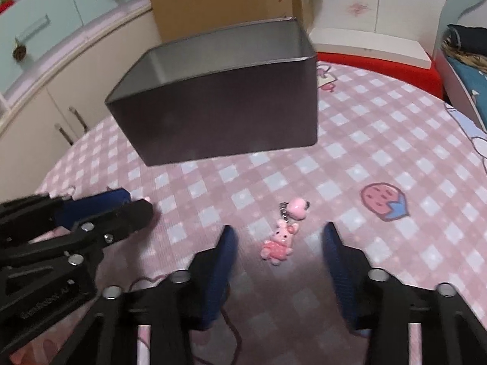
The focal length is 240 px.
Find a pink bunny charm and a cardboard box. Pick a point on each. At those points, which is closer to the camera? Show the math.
Pink bunny charm: at (276, 249), depth ≈ 12.3 cm
Cardboard box: at (212, 0), depth ≈ 57.7 cm
Comparison: 12.3 < 57.7
Closer: pink bunny charm
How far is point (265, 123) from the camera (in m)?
0.151
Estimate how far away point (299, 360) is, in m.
0.087
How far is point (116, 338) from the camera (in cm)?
4.5
